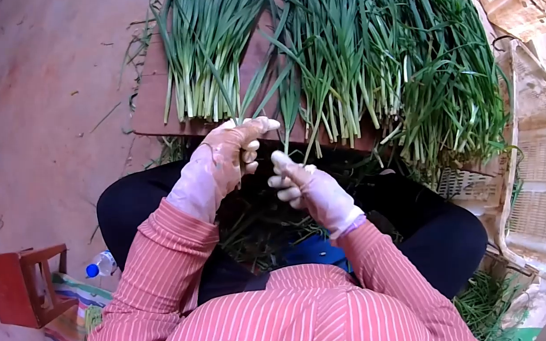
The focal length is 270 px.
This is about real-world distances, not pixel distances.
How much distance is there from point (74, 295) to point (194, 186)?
2.873ft

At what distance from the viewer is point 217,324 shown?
0.196m

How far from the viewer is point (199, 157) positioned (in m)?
0.310

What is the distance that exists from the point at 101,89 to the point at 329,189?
2.788ft

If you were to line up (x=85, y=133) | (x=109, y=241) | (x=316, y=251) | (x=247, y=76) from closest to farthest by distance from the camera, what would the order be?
1. (x=109, y=241)
2. (x=247, y=76)
3. (x=316, y=251)
4. (x=85, y=133)

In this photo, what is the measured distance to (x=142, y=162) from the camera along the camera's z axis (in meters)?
0.796

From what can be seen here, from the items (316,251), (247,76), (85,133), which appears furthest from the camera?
(85,133)

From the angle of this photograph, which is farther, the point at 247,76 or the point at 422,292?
the point at 247,76

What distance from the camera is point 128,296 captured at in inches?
10.08

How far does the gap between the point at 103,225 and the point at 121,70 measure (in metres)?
0.704

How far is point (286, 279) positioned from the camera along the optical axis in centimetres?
36.4

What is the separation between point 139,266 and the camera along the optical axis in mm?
273

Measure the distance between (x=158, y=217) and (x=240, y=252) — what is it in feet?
1.611

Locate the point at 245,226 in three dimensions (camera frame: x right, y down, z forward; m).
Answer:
(-0.074, 0.149, 0.722)

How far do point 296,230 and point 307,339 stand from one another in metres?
0.469

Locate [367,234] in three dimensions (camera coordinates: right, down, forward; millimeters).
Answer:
(129, 84, 346)

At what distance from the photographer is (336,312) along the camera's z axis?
206 mm

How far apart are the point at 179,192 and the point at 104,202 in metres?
0.129

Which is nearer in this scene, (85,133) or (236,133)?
(236,133)

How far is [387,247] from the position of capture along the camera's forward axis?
332 millimetres

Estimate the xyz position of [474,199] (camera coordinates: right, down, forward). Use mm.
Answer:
(557, 58, 602)

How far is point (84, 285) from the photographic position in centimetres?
75.1

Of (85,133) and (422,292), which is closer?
(422,292)
